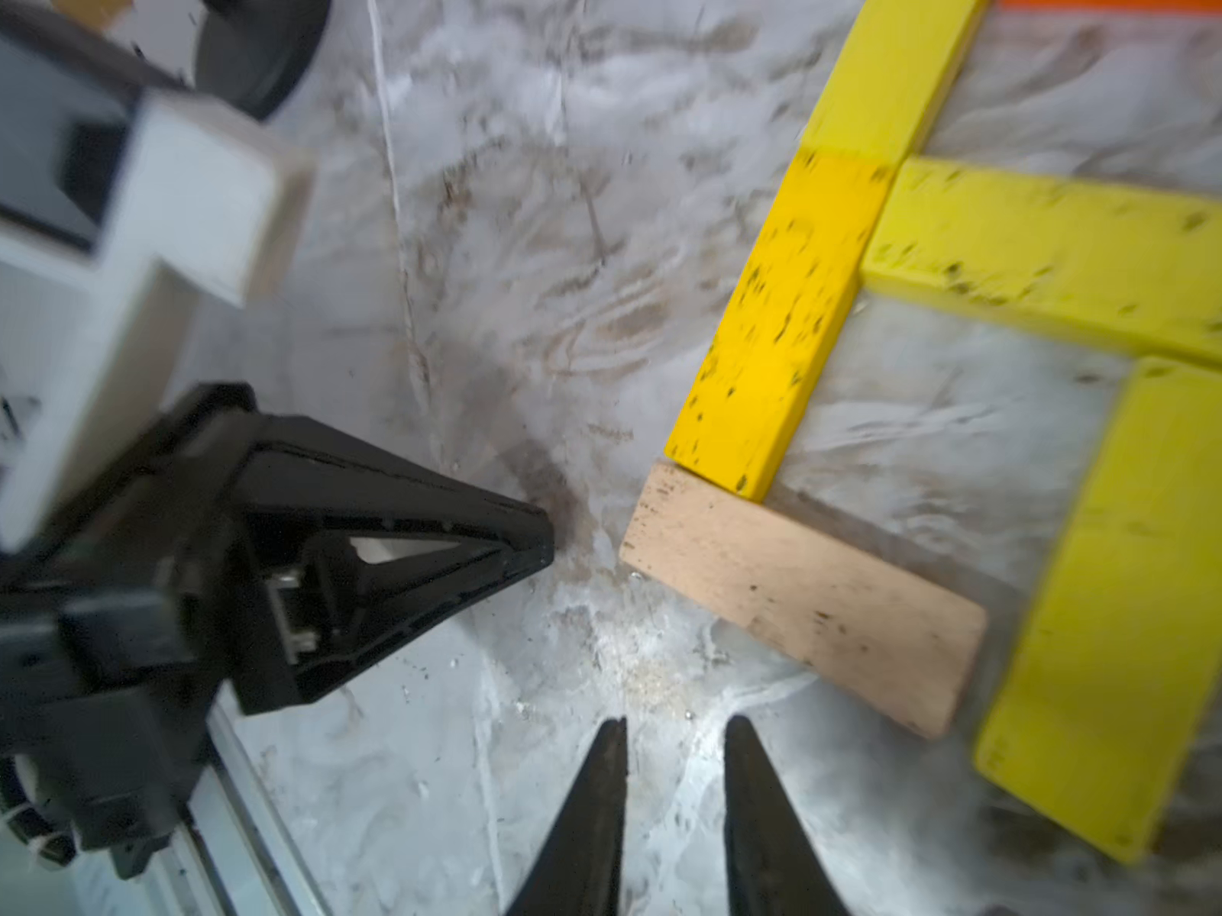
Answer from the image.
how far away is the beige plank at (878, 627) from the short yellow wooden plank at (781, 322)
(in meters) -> 0.08 m.
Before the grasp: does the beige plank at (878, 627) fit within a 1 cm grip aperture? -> No.
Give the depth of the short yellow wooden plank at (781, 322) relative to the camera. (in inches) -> 5 in.
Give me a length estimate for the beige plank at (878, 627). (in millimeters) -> 89 mm.
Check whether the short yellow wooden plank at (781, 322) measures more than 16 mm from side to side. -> Yes.
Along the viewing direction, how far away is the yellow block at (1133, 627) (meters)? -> 0.10 m.
